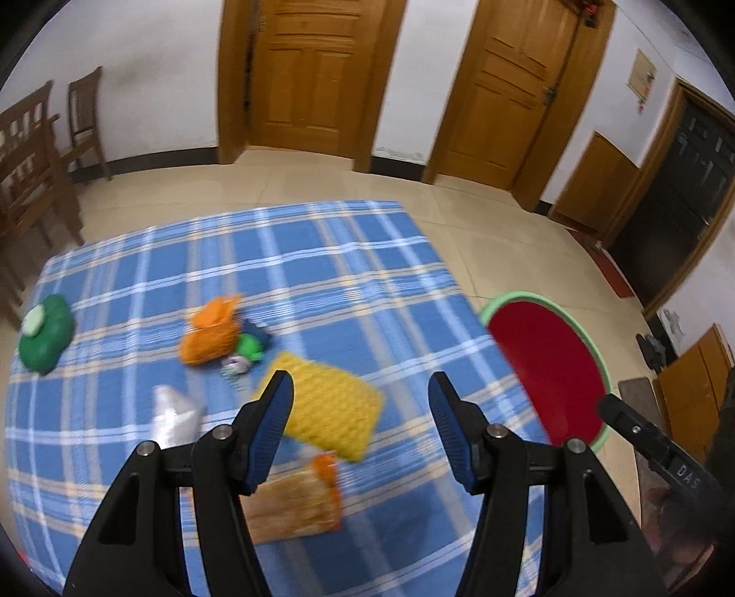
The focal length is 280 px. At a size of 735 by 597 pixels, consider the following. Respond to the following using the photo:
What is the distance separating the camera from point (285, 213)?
0.336 metres

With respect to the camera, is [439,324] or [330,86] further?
[330,86]

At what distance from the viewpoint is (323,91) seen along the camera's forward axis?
1.418 m

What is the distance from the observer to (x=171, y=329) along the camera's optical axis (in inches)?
8.21

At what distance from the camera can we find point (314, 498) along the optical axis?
13.6cm

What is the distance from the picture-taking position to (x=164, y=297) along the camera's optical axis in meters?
0.227

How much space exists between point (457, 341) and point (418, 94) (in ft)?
5.239

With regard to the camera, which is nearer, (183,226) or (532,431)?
(532,431)

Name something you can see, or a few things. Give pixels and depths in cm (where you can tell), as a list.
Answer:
- silvery plastic wrapper (172, 413): 14.0 cm
- orange foam net (212, 331)
- yellow foam net (331, 409)
- blue plaid tablecloth (322, 257): 29.5 cm
- orange-brown snack packet (294, 505): 13.0 cm

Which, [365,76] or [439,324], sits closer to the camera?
[439,324]

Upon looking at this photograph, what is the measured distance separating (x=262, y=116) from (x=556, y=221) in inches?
97.40

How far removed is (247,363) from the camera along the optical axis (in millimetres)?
196

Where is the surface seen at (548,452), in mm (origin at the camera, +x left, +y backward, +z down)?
(-57, -65, 46)

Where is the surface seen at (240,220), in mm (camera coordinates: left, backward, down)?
(154, -315, -103)

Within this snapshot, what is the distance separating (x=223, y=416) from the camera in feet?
0.578

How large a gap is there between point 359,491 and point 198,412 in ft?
0.410

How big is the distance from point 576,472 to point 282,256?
0.962ft

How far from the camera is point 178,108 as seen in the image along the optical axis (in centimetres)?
114.1
